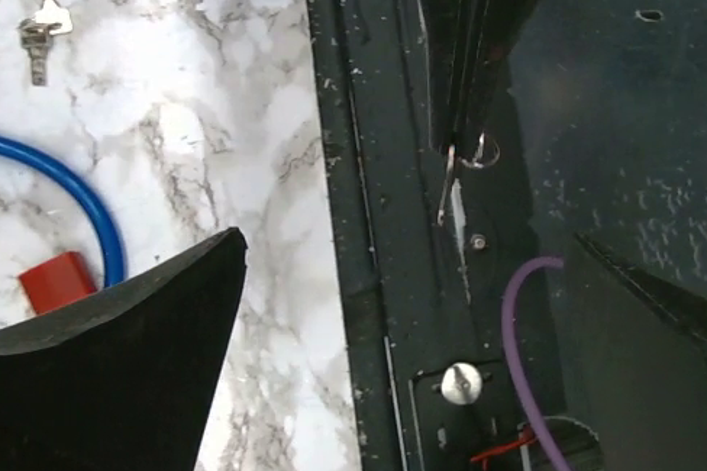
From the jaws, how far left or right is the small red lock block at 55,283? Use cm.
Laterally, the small red lock block at 55,283 lies away from the gripper tips by 21.7 cm to the left.
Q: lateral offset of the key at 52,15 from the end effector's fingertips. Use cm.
Lining my fingers up with the key at 52,15 takes a sideways move of 24.2 cm to the left.
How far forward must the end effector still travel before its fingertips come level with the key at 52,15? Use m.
Counting only the direction the gripper points, the key at 52,15 is ahead of the jaw tips by 0.239 m.
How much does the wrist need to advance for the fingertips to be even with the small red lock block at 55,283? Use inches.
Looking down the gripper's axis, the fingertips are behind the small red lock block at 55,283 by 3.4 in.
